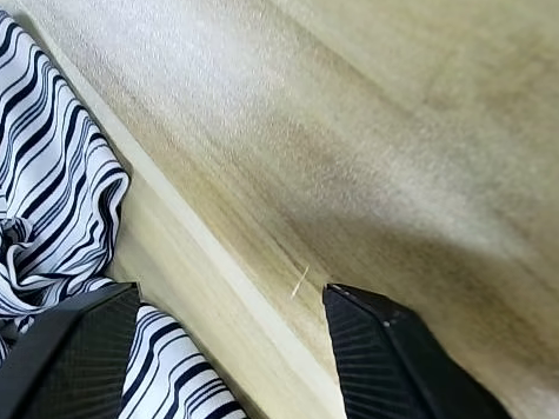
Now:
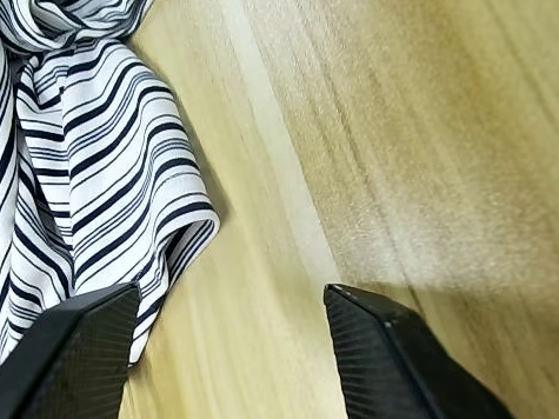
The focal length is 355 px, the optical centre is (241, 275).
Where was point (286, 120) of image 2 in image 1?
[316, 355]
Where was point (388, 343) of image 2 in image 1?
on the gripper
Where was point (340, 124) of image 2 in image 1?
hidden
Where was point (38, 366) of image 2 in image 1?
on the gripper
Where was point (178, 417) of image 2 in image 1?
out of view
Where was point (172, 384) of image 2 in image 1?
out of view
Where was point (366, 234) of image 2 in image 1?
out of view
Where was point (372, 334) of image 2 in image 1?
on the gripper
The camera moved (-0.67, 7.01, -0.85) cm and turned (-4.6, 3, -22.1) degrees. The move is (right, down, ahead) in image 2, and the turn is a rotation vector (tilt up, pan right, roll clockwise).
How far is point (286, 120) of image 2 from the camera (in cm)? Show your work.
In image 1: (316, 355)
Lens distortion: small
Without the rotation = (316, 355) rotated by (4.6, -3, 22.1) degrees = (267, 344)
Shift in y = 344 - 120 = 224 px
Pixels from centre = 344 - 275 = 69 px
Depth = (focal length × move down - pixels from centre × move ahead) / shift = (355 × 7.01 - 69 × (-0.85)) / 224 = (2488.55 - (-58.65)) / 224 = 2547.2 / 224 = 11.4 cm
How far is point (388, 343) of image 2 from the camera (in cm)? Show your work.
In image 1: it moves with the camera, so can't triangulate
Depth by eye ≈ 6.4 cm
